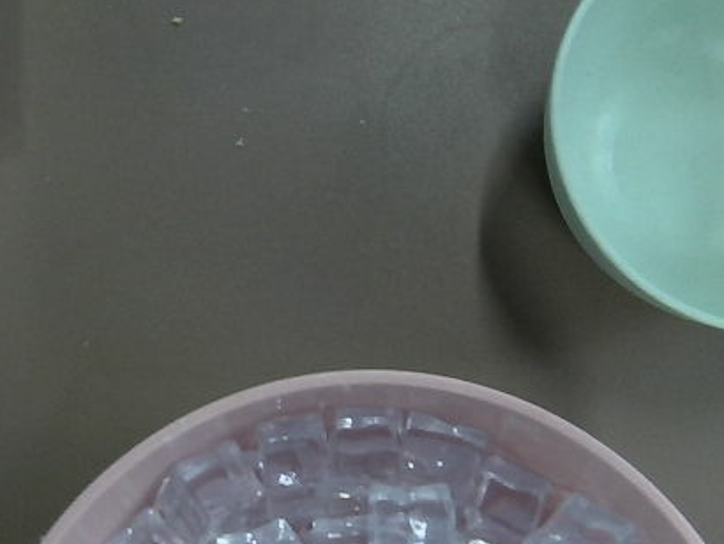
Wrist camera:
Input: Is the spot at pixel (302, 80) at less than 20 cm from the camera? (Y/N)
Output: N.
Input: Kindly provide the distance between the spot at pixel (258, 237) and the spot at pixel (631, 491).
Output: 15.9 cm.
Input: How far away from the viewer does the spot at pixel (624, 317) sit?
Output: 31.1 cm.
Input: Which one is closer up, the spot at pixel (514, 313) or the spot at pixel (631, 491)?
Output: The spot at pixel (631, 491).
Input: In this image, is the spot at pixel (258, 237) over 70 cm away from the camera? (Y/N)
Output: N.
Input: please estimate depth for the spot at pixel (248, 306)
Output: 30.1 cm.
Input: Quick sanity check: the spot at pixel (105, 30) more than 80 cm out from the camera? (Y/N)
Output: N.
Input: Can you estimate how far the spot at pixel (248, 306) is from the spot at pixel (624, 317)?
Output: 14.0 cm.
